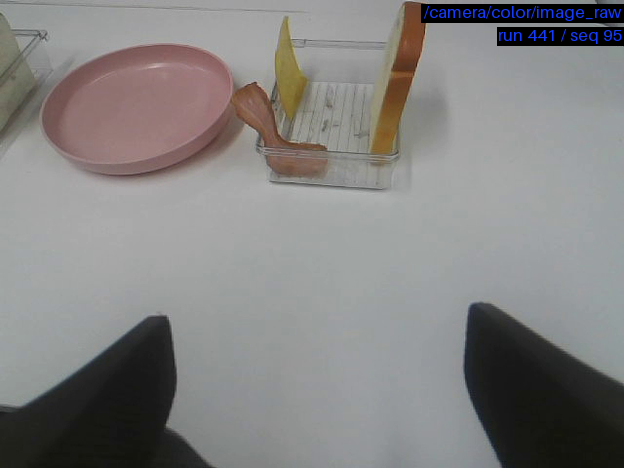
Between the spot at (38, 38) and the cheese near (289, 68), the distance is 31 cm.
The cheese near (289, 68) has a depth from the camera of 53 cm.
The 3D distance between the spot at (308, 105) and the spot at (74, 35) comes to 36 cm.
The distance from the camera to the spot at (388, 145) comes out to 45 cm.
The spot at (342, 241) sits 43 cm from the camera.
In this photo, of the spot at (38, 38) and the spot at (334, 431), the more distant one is the spot at (38, 38).
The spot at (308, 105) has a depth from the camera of 56 cm.
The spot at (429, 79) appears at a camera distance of 58 cm.
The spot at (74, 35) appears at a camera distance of 67 cm.
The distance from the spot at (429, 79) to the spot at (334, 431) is 41 cm.
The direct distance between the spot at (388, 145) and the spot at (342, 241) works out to 10 cm.
